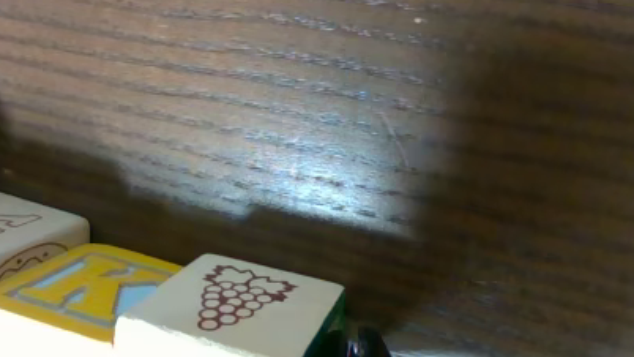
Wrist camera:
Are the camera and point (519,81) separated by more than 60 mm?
Yes
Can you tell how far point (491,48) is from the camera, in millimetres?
83 mm
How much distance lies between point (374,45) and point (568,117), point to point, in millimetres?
34 mm
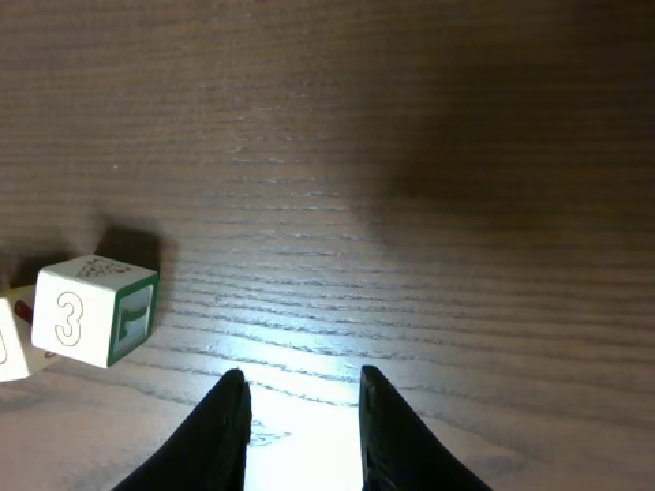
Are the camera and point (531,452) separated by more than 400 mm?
No
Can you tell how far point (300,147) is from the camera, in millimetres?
156 mm
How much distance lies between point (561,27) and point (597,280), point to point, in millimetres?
81 mm
